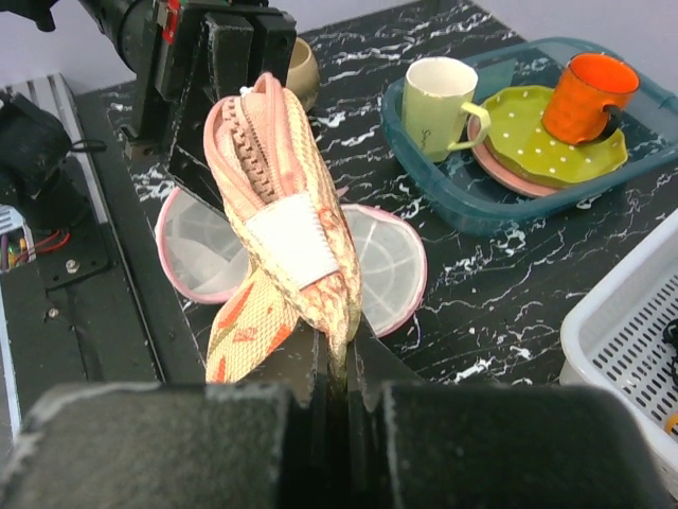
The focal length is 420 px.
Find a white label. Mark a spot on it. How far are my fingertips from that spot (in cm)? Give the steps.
Where the fingertips would meet: pixel (338, 313), depth ~ 14.9 cm
White label: pixel (291, 239), depth ~ 10.4 cm
Ahead = object depth - fingertip depth = 10.4 - 14.9 = -4.5 cm
Right of the fingertips ~ -1.1 cm
Down from the fingertips ~ -2.4 cm
Total distance = sqrt(ahead**2 + right**2 + down**2) = sqrt((-4.5)**2 + (-1.1)**2 + (-2.4)**2) = 5.2 cm
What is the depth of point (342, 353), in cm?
10.1
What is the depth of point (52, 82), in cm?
64.6
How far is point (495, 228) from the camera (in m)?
0.486
